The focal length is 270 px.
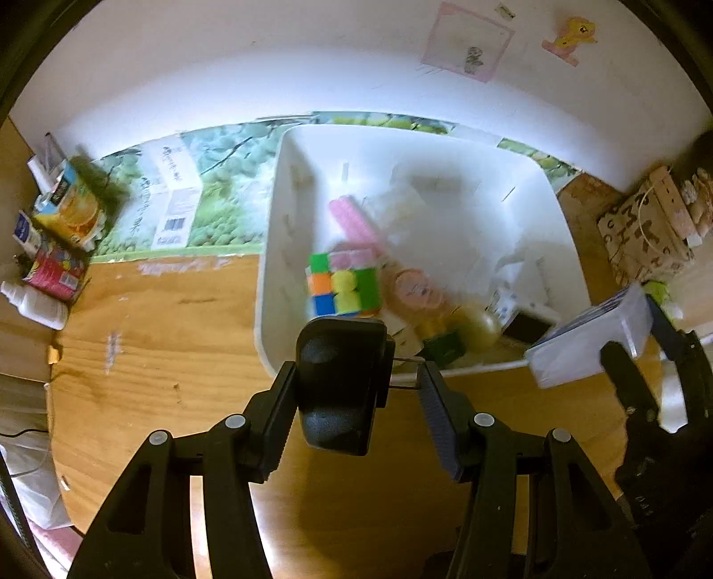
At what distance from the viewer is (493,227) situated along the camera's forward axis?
0.32m

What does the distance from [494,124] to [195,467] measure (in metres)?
0.36

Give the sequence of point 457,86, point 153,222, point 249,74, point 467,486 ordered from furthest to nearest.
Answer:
1. point 153,222
2. point 467,486
3. point 457,86
4. point 249,74

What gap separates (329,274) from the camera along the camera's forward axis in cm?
21.9

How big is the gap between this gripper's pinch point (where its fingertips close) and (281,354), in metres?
0.10

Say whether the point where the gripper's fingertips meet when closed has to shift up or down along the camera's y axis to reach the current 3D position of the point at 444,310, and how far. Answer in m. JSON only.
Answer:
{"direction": "up", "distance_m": 0.022}

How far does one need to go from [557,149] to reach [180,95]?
1.433ft

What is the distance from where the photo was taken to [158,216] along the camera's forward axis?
0.923ft

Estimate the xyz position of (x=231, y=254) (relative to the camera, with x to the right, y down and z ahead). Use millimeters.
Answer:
(-138, -48, 276)

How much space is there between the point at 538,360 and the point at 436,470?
160 mm

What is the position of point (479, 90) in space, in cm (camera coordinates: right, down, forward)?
(12.0, -20.3, 19.0)

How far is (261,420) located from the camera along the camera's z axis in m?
0.07

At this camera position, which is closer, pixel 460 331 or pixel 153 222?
pixel 460 331

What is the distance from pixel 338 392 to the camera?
9.9cm

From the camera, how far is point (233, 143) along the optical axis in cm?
24.6

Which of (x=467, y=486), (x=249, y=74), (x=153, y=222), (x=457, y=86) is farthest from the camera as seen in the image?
(x=153, y=222)

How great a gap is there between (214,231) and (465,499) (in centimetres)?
41.3

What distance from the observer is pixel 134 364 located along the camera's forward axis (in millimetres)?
225

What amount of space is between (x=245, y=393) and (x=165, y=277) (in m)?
0.17

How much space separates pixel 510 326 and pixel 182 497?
28.0 centimetres

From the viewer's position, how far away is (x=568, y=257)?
232 mm

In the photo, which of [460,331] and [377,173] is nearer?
[460,331]

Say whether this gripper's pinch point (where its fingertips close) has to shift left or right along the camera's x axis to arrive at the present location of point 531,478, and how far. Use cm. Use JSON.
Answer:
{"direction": "right", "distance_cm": 5.6}

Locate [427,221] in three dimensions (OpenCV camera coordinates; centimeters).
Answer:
(8.4, -9.1, 30.9)

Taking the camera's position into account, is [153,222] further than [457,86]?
Yes

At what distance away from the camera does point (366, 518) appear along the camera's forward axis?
0.674 ft

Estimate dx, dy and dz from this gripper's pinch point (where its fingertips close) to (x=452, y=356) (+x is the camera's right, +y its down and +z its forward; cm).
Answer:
(8.6, 1.8, 10.0)
